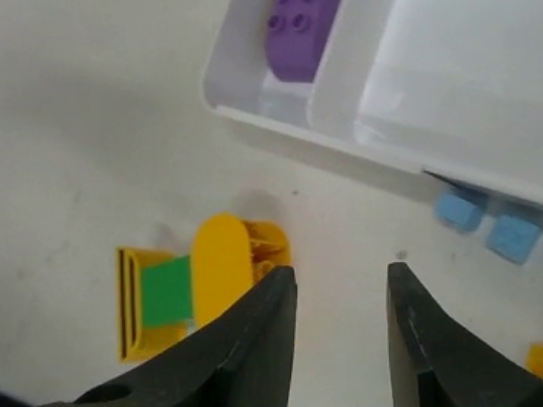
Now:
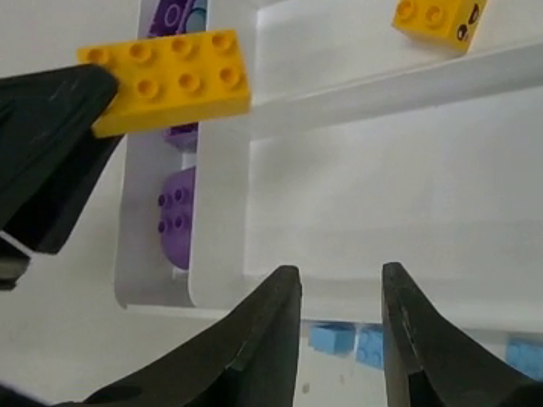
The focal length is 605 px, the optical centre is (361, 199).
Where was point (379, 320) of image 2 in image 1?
[535, 207]
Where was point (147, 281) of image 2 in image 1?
[237, 85]
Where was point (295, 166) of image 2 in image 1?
[459, 7]
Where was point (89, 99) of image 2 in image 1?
moved
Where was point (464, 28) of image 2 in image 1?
out of view
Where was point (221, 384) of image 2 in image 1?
on the gripper
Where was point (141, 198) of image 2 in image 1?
out of view
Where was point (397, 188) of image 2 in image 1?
out of view
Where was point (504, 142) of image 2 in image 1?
out of view
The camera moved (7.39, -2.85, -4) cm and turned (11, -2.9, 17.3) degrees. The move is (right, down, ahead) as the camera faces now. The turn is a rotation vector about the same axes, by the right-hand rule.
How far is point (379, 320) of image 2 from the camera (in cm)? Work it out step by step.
Match in image 1: (535, 207)
Lens distortion: small
Without the rotation = (535, 207) rotated by (-11, 2.9, -17.3) degrees = (583, 265)
Parallax in x = 583 − 379 = 204 px
Pixels from centre = 583 − 361 = 222 px
Depth = (focal length × move right − pixels from centre × move ahead) ÷ parallax = (605 × 7.39 − 222 × (-4)) ÷ 204 = (4470.95 − (-888)) ÷ 204 = 5358.95 ÷ 204 = 26.3 cm
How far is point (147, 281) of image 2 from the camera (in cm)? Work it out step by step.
Match in image 1: (237, 85)
Lens distortion: small
Without the rotation = (237, 85) rotated by (-11, 2.9, -17.3) degrees = (259, 238)
Parallax in x = 259 − 147 = 112 px
Pixels from centre = 259 − 361 = -102 px
Depth = (focal length × move right − pixels from centre × move ahead) ÷ parallax = (605 × 7.39 − (-102) × (-4)) ÷ 112 = (4470.95 − 408) ÷ 112 = 4062.95 ÷ 112 = 36.3 cm
